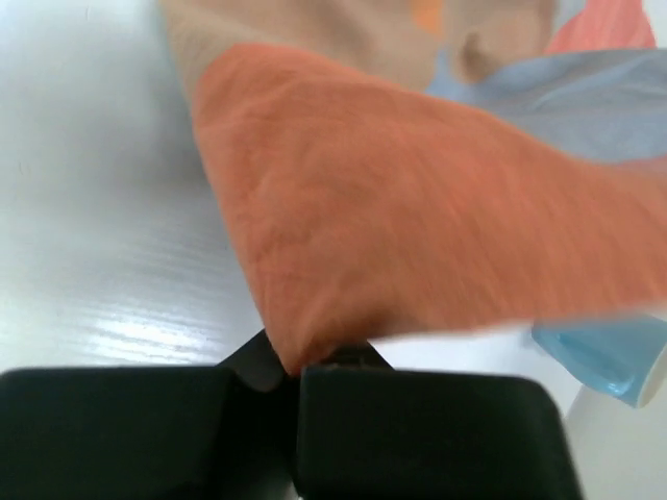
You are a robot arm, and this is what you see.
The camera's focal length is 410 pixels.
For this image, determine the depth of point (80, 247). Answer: About 14.8cm.
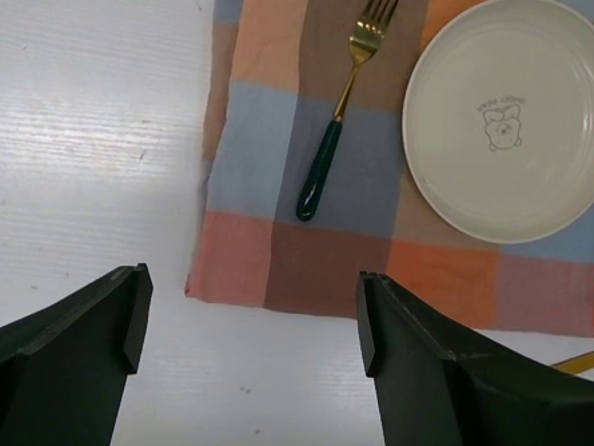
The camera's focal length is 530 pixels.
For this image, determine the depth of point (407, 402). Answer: About 10.4cm.
